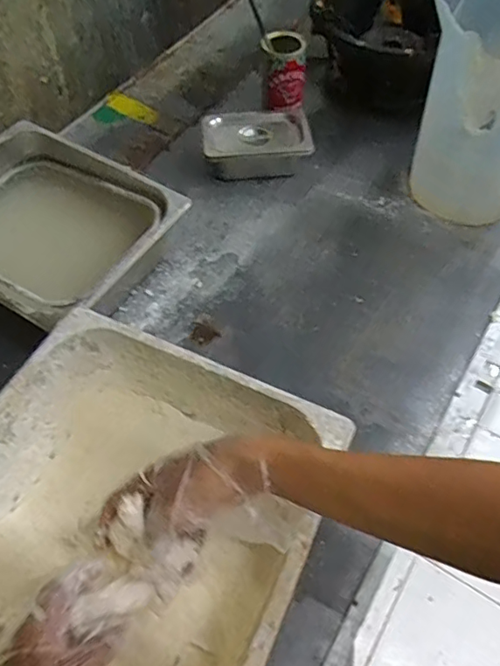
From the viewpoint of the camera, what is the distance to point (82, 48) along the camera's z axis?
4.555 feet

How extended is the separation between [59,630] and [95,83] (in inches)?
57.44

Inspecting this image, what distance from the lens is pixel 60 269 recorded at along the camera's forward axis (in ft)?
2.913

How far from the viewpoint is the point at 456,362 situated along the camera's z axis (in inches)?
27.38

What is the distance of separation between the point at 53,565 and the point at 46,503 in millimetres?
70

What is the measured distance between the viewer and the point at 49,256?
0.879 m

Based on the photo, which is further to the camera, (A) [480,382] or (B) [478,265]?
(A) [480,382]

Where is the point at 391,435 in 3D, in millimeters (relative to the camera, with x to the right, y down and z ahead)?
(171, 124, 638)

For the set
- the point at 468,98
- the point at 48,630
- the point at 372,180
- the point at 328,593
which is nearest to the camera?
the point at 48,630

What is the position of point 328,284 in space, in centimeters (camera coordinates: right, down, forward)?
(11.4, -7.1, 77.1)

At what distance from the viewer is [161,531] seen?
0.402m

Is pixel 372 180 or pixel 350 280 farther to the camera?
pixel 372 180

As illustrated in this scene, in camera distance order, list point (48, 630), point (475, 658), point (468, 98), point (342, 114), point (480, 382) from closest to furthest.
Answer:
point (48, 630)
point (468, 98)
point (342, 114)
point (475, 658)
point (480, 382)

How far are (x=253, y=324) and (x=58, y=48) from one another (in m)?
1.051

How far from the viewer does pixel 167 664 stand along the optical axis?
18.96 inches

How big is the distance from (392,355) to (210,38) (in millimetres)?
851

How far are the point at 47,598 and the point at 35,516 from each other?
0.223 metres

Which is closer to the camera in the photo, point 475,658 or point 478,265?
point 478,265

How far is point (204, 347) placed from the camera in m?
0.716

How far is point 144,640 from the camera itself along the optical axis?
1.594 feet

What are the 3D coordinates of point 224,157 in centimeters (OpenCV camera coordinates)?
(-4.2, -28.5, 86.0)

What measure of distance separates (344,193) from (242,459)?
614 millimetres

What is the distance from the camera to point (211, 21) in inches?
45.56
